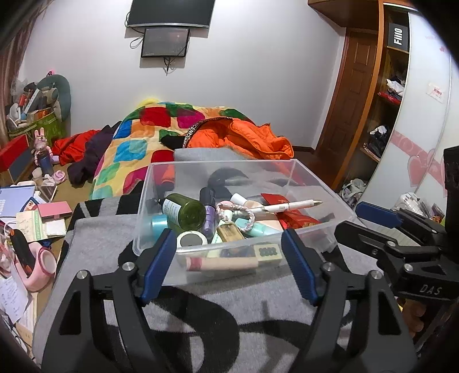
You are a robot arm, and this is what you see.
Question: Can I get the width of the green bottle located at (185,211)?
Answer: Around 0.037 m across.

